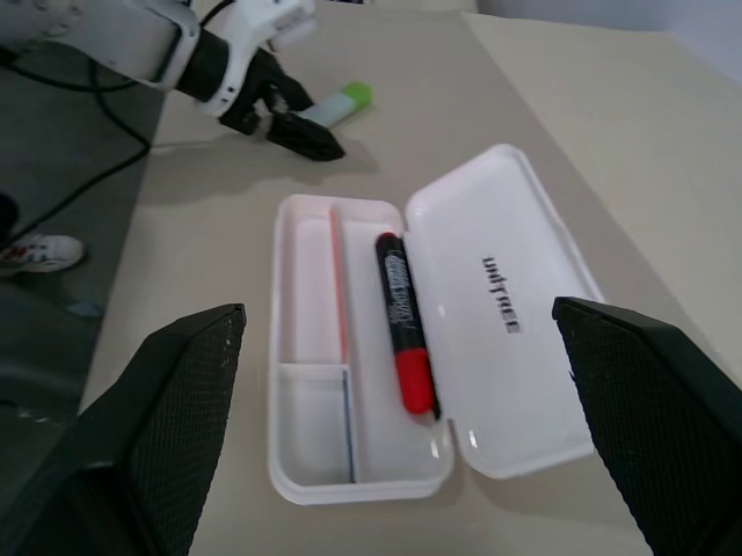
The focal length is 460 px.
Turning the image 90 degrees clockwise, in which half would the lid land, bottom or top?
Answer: bottom
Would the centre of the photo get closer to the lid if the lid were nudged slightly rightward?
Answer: no
